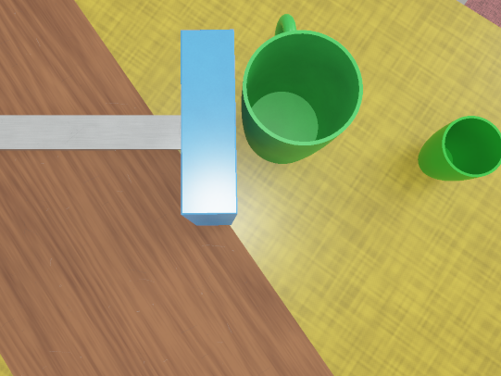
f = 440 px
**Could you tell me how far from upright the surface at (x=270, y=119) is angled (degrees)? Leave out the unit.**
90

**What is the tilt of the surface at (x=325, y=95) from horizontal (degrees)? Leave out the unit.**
86

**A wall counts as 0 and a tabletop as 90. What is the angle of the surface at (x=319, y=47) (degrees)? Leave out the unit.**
1

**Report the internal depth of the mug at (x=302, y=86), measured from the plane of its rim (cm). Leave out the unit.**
10.5

